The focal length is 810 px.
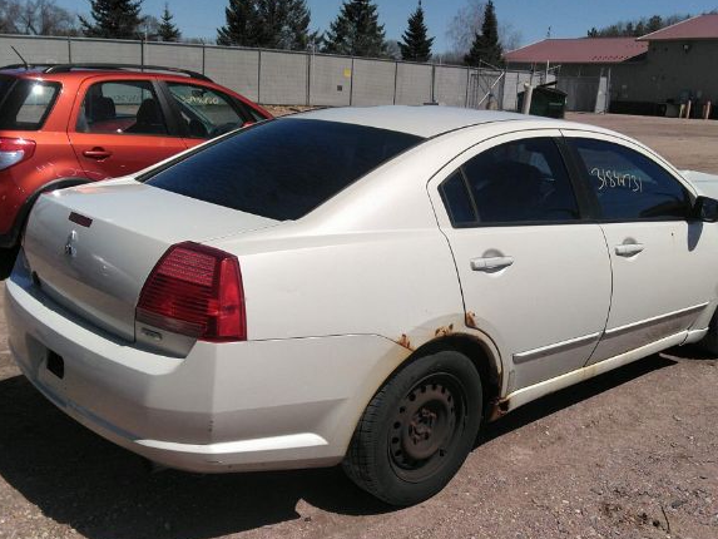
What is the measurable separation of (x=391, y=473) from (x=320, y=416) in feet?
1.60

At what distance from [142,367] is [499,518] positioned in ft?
5.24

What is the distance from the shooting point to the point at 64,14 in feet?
249

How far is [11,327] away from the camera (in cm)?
355

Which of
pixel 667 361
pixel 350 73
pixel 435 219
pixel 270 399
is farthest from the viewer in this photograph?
pixel 350 73

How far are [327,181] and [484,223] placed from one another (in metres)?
0.70

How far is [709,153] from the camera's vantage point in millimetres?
21421

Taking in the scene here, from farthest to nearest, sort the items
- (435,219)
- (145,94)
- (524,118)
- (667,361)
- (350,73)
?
(350,73) → (145,94) → (667,361) → (524,118) → (435,219)

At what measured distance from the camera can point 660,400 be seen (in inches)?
183

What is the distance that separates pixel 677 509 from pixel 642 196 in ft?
5.85

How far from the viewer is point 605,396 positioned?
15.4 ft

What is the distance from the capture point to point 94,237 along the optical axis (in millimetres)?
3136

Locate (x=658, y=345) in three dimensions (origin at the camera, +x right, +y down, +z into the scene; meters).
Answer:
(1.74, 0.44, 4.60)

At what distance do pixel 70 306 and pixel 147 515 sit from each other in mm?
892

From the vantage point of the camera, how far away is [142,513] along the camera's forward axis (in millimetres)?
3238

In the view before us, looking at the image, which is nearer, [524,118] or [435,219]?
[435,219]

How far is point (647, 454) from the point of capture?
3.96 meters

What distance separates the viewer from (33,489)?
336 centimetres

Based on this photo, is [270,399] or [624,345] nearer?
[270,399]

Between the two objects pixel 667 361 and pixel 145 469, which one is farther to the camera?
pixel 667 361

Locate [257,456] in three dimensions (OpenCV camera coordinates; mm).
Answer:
(-359, 663, 2839)

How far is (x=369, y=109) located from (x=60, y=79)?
128 inches

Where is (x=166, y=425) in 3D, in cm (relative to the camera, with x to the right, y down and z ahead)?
(-66, 53, 275)
